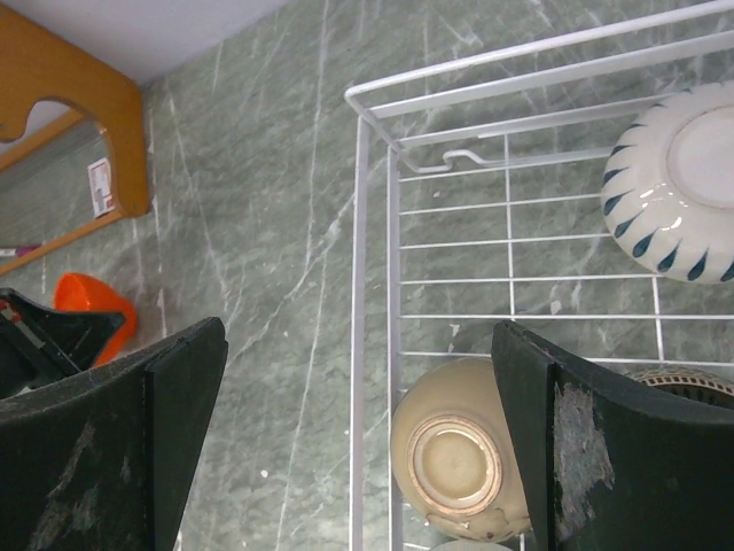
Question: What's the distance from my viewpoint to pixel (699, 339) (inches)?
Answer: about 11.6 inches

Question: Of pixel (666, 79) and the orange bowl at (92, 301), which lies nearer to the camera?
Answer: pixel (666, 79)

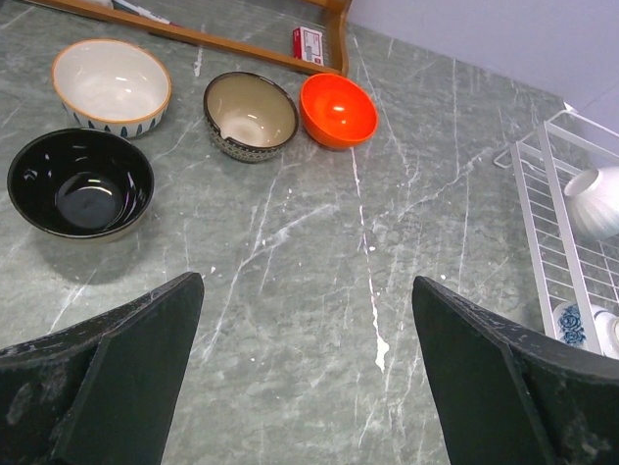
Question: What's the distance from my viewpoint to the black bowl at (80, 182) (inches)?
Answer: about 14.6 inches

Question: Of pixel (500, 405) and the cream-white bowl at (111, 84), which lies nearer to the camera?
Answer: pixel (500, 405)

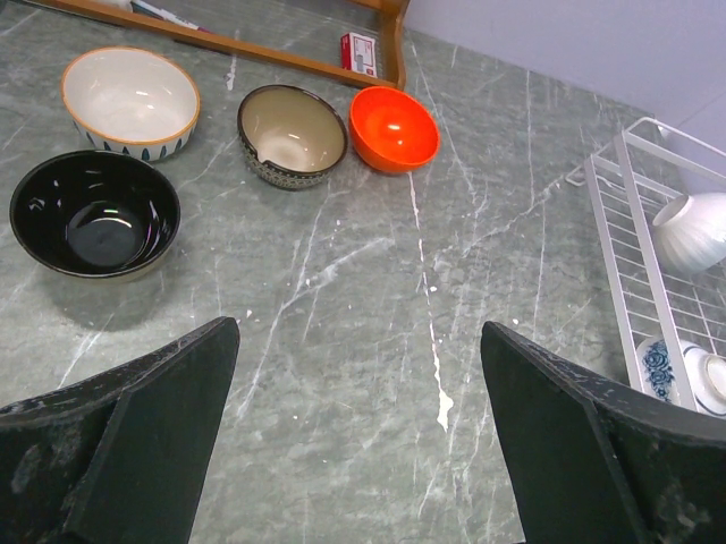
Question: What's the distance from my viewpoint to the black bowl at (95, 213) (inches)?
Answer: about 14.5 inches

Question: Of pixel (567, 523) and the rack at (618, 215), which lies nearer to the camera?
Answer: pixel (567, 523)

